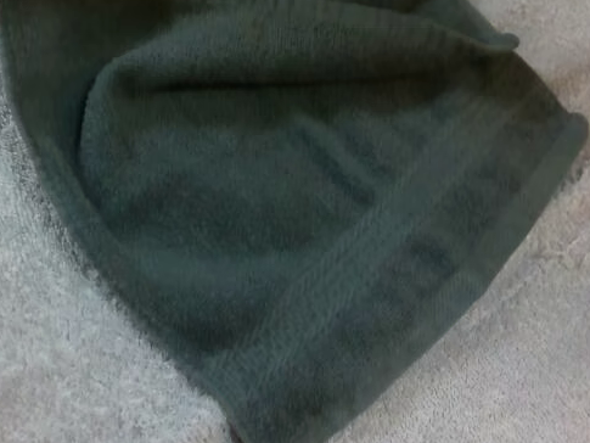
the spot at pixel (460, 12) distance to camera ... 445 millimeters
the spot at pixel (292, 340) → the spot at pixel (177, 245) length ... 70 millimeters
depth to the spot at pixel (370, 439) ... 345 millimeters
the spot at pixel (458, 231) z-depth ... 392 millimeters
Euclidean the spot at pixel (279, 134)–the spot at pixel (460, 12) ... 148 millimeters
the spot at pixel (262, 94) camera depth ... 385 millimeters
